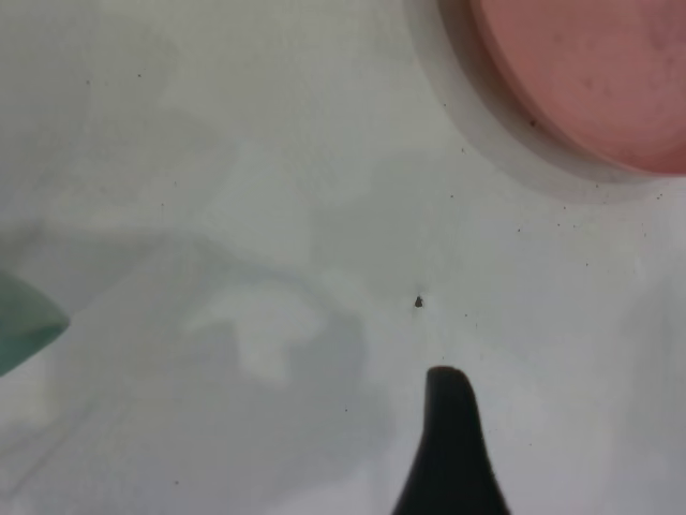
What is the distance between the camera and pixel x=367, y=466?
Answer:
about 26.7 centimeters
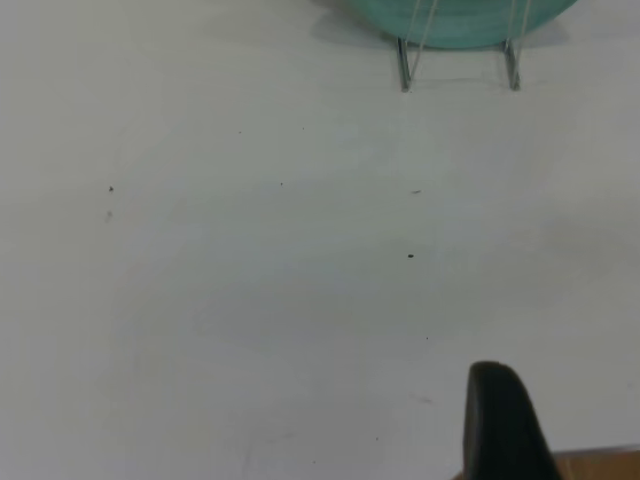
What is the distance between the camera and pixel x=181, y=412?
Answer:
about 42.3 centimeters
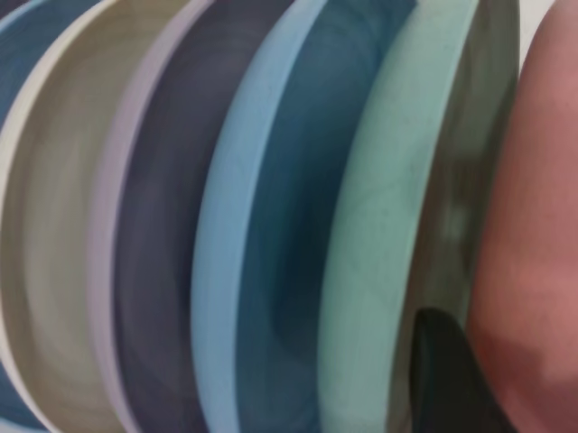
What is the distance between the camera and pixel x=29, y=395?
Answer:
about 18.2 centimeters
